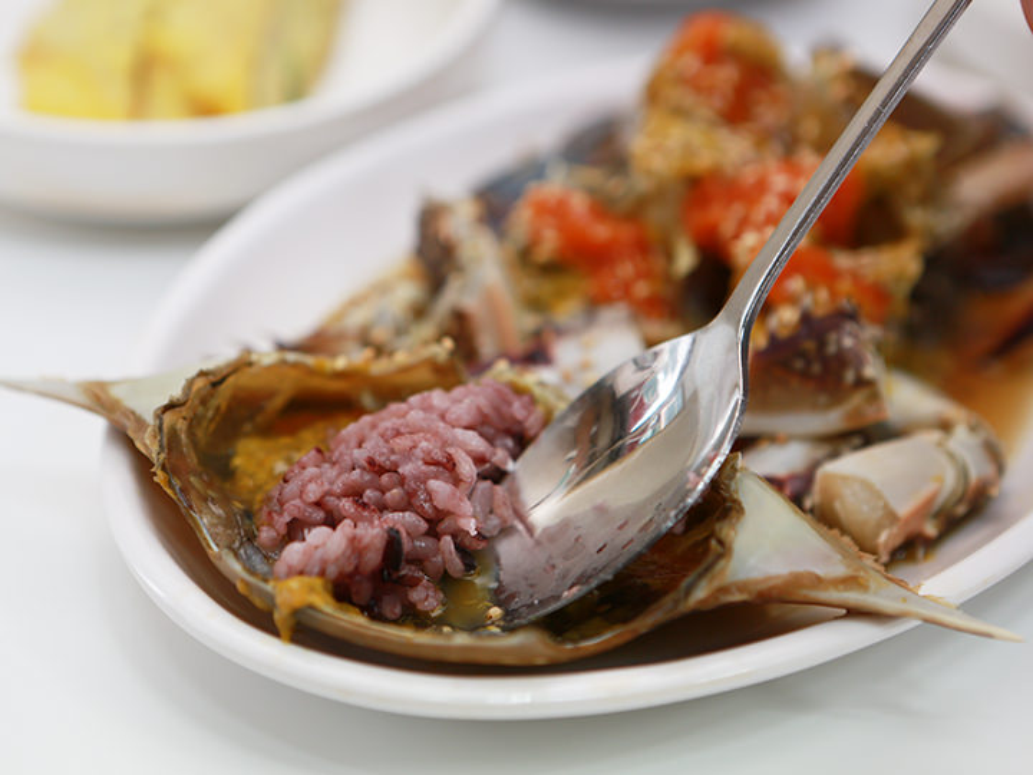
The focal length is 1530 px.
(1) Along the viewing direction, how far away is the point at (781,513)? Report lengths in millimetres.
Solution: 243 millimetres
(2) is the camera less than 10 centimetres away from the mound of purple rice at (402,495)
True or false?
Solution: False
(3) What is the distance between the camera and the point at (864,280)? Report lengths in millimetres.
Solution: 349 millimetres
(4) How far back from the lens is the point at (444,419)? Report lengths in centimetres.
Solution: 26.0 centimetres
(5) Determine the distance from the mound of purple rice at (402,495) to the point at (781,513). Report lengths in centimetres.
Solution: 6.1 centimetres
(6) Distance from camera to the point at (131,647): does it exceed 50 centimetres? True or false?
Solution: False
